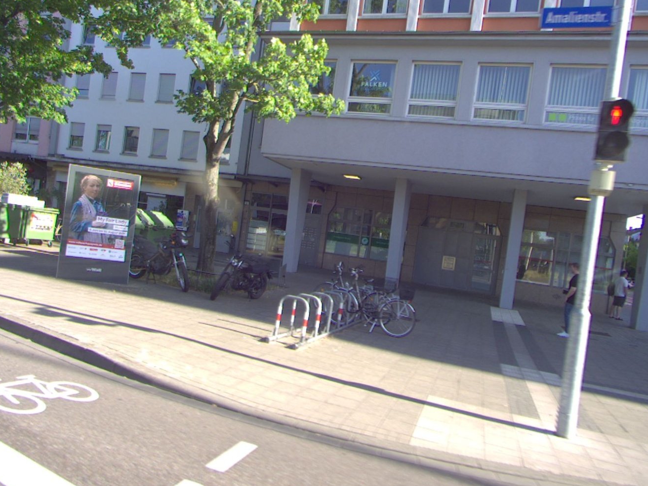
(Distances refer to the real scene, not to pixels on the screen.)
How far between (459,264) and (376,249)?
3817mm

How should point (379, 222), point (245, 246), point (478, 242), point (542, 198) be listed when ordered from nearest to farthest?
point (542, 198) → point (478, 242) → point (245, 246) → point (379, 222)

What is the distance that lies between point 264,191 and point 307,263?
13.9 ft

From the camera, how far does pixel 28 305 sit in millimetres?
6967

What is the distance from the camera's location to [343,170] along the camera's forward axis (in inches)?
706

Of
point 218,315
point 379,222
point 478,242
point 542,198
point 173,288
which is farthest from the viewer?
point 379,222

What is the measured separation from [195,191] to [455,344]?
1959 cm

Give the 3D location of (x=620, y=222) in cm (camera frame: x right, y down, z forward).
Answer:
(1196, -78, 1974)

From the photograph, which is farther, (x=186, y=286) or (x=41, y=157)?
(x=41, y=157)

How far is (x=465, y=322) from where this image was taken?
12843 millimetres

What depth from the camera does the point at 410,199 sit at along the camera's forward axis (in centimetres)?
1869

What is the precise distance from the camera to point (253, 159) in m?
24.9

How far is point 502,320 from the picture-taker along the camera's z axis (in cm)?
1418

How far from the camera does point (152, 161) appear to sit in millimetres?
26930

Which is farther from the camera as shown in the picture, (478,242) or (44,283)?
(478,242)

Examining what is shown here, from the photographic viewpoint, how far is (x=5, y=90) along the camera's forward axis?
54.3 ft

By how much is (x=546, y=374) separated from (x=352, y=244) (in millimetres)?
15687

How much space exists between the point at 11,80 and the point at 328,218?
44.4 ft

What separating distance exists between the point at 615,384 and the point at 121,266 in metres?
9.59

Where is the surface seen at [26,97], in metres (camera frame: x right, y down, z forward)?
(-10.63, -4.99, 17.39)

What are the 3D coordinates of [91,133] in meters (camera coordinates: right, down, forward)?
(-13.51, -6.12, 28.28)

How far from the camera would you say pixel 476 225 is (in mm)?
24764

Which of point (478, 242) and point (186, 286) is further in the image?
point (478, 242)
